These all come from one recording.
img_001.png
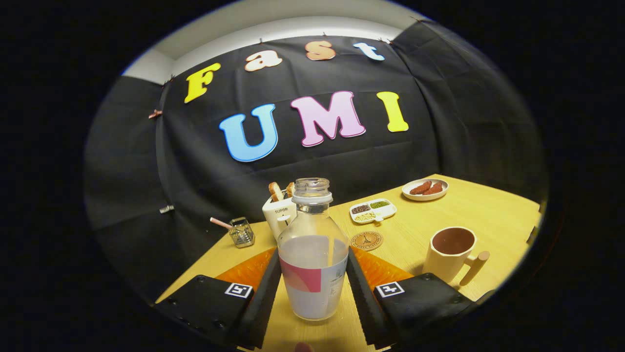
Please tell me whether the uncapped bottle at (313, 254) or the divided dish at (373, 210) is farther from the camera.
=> The divided dish
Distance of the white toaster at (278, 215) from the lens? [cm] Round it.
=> About 40 cm
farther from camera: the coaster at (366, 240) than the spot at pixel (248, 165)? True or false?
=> False
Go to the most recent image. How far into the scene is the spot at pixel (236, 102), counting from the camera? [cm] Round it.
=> About 67 cm
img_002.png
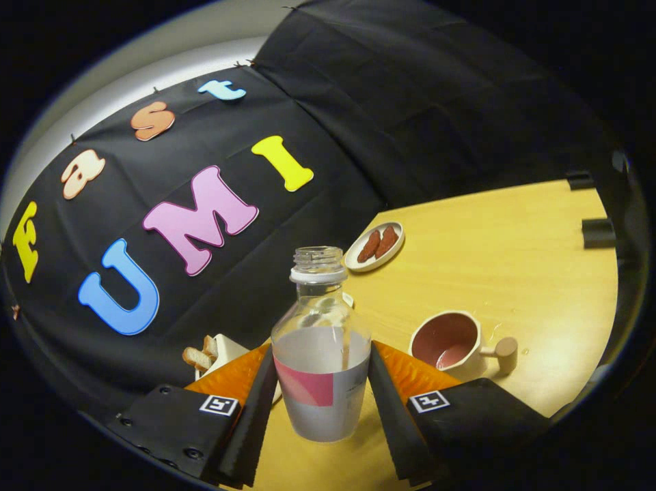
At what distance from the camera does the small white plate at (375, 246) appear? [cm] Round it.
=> About 67 cm
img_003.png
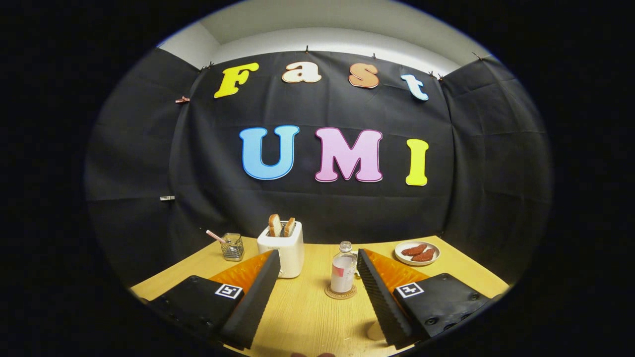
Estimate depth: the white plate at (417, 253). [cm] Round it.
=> About 51 cm
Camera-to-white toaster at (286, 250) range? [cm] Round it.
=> About 39 cm
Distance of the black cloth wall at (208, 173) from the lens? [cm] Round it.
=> About 71 cm
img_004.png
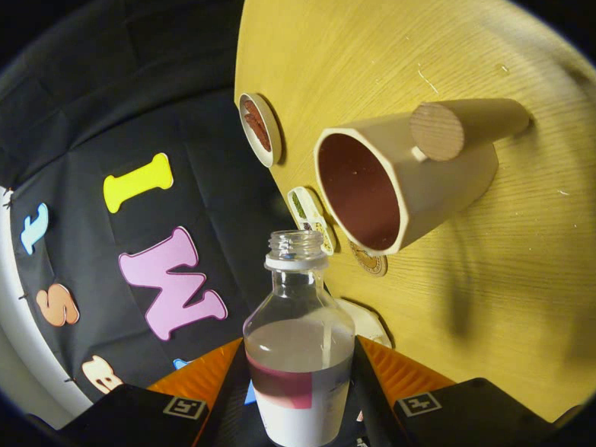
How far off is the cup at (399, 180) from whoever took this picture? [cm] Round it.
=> About 11 cm
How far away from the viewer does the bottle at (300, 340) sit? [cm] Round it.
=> About 10 cm
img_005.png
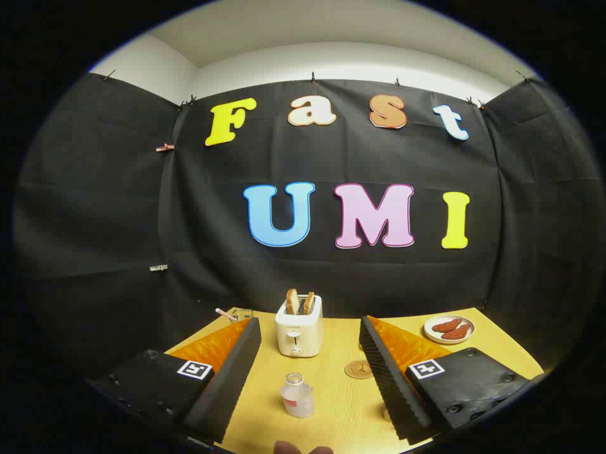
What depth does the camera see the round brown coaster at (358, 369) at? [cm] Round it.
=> About 40 cm
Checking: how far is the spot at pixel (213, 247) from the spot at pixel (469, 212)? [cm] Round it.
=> About 125 cm
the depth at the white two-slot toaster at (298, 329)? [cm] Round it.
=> About 47 cm
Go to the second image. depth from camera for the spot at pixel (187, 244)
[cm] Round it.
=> About 62 cm
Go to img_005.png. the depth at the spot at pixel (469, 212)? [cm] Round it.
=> About 77 cm
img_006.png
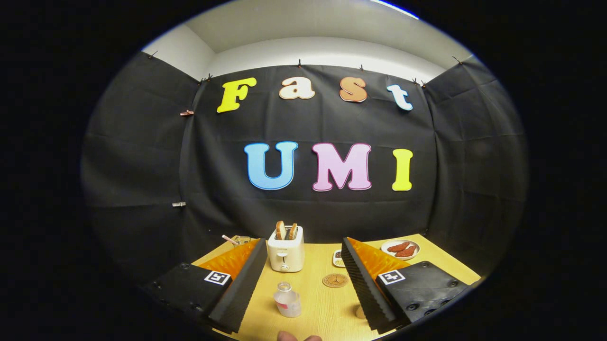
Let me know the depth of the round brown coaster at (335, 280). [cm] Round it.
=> About 42 cm
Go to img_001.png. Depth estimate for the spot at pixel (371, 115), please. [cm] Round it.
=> About 77 cm
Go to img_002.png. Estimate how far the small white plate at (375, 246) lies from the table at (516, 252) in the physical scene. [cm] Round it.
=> About 42 cm
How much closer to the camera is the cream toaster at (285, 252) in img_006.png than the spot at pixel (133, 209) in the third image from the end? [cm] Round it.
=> 26 cm
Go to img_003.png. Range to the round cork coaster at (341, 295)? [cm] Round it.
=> About 33 cm
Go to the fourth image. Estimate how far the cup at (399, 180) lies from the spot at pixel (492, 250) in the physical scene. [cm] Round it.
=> About 14 cm
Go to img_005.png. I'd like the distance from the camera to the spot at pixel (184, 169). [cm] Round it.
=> About 92 cm
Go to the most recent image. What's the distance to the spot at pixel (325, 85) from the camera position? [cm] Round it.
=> About 87 cm
